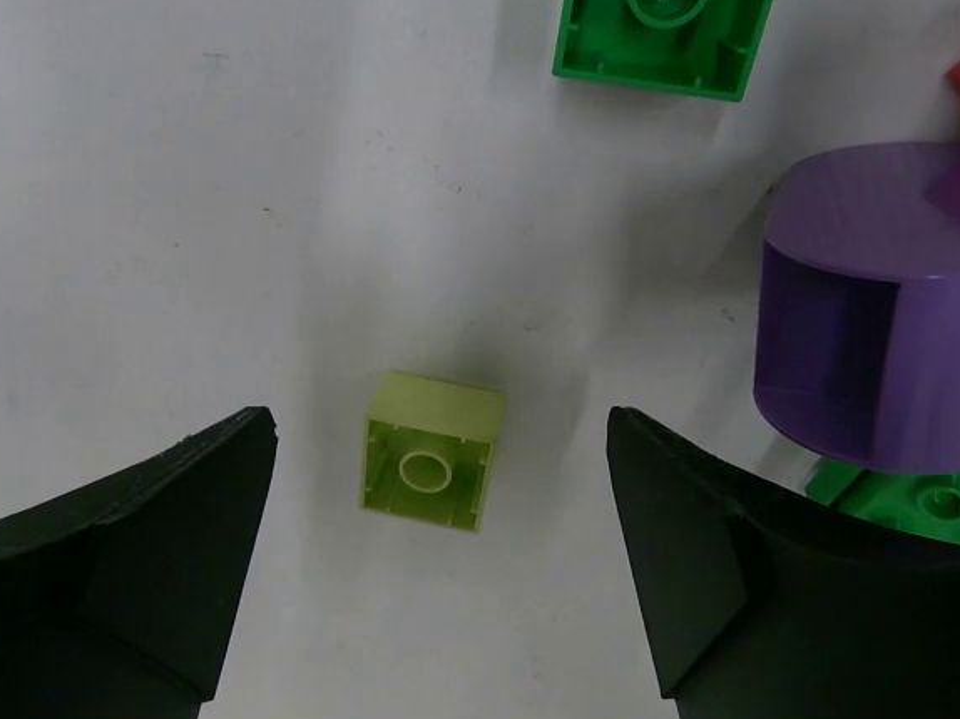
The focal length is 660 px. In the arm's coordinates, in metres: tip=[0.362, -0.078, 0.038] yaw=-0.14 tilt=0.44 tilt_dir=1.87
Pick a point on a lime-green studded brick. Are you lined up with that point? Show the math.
Lime-green studded brick: at (432, 433)
Going straight down, the gripper lands at: (447, 391)
Gap right in the picture ≈ -0.003 m
Gap up in the picture ≈ -0.010 m
Picture right, in the arm's axes = (cos(yaw), sin(yaw)) = (cos(-0.14), sin(-0.14)) = (0.990, -0.140)
Picture up, in the arm's axes = (-sin(yaw), cos(yaw)) = (0.140, 0.990)
Move = gap right × picture right + gap up × picture up = -0.003 × (0.990, -0.140) + (-0.010) × (0.140, 0.990) = (-0.004, -0.009) m
New position = tip + move = (0.362, -0.078) + (-0.004, -0.009) = (0.358, -0.087) m
Length of the move = √((-0.004)² + (-0.009)²) = 0.010 m
Lined up (within 0.02 m)? 0.010 < 0.02, so yes
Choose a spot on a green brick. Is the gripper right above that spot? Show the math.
Green brick: at (663, 14)
Going straight down, the gripper lands at: (447, 391)
Gap right in the picture ≈ 0.040 m
Gap up in the picture ≈ 0.082 m
Picture right, in the arm's axes = (cos(yaw), sin(yaw)) = (cos(-0.14), sin(-0.14)) = (0.990, -0.140)
Picture up, in the arm's axes = (-sin(yaw), cos(yaw)) = (0.140, 0.990)
Move = gap right × picture right + gap up × picture up = 0.040 × (0.990, -0.140) + 0.082 × (0.140, 0.990) = (0.051, 0.076) m
New position = tip + move = (0.362, -0.078) + (0.051, 0.076) = (0.413, -0.002) m
Length of the move = √(0.051² + 0.076²) = 0.092 m
Lined up (within 0.02 m)? 0.092 ≥ 0.02, so no
